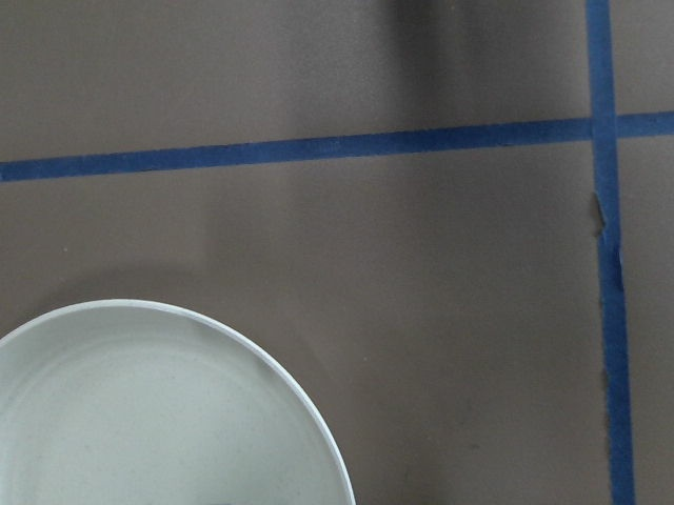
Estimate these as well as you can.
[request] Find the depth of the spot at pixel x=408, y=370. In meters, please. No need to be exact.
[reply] 0.22 m
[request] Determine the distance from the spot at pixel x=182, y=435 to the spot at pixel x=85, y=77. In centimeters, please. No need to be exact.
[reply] 18 cm
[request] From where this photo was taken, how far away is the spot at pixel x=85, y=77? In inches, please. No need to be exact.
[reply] 9 in
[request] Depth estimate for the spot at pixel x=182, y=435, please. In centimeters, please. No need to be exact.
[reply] 23 cm
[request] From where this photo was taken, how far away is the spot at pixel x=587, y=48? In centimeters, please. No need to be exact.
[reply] 21 cm
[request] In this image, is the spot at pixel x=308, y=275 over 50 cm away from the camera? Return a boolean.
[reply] False
